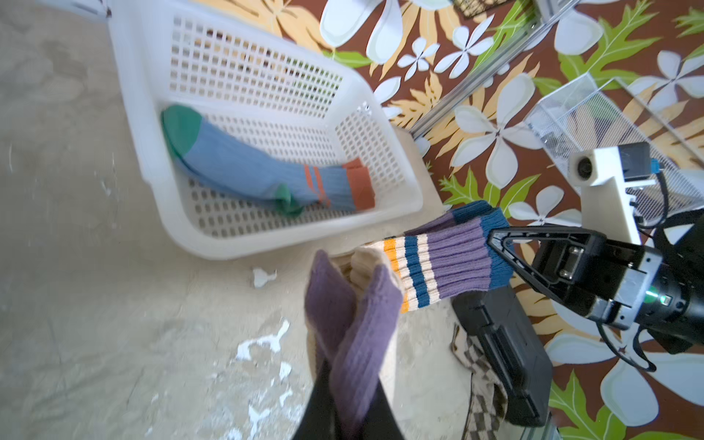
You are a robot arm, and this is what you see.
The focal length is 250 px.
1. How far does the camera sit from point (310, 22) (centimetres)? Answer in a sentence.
From the lens, point (310, 22) is about 42.2 cm away.
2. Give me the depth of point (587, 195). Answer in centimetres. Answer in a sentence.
Relative to the camera, point (587, 195) sits at a depth of 24.0 cm.
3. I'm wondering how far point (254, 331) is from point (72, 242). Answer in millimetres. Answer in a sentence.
distance from point (72, 242) to point (254, 331) is roughly 171 mm
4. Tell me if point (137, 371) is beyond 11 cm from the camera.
yes
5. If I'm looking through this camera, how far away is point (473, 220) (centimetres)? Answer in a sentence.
The z-distance from the camera to point (473, 220) is 23.1 cm.
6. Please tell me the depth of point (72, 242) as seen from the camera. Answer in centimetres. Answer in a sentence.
Point (72, 242) has a depth from the camera of 20.6 cm.
